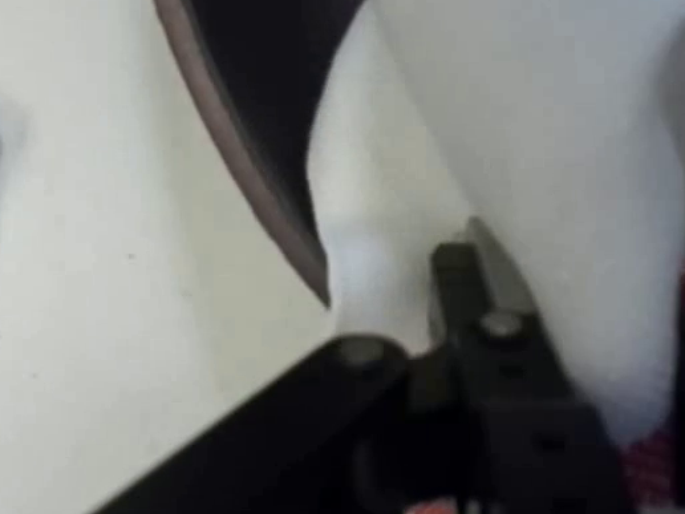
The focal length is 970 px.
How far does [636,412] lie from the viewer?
4.81 inches

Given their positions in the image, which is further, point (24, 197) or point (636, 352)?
point (24, 197)

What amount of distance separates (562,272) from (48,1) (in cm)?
17.5

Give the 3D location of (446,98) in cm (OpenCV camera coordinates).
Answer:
(1.4, -2.1, 12.9)

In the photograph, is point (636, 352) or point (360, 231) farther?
point (360, 231)

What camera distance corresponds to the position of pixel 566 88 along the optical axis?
0.12m

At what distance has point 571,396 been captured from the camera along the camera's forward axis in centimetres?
11.2

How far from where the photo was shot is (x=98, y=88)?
249mm

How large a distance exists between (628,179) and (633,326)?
18 mm

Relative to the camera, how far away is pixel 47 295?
26.8 centimetres

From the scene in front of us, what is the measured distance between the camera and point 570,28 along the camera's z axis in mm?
114

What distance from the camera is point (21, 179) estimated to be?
26.1cm

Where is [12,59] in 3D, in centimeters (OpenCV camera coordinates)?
(-8.6, -5.2, 25.3)

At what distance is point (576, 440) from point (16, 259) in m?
0.20

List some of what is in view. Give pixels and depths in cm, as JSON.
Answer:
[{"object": "towel", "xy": [560, 20], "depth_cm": 11.4}]

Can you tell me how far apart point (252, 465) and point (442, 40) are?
59 mm

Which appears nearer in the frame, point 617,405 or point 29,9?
point 617,405

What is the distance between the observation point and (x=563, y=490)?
0.09 meters
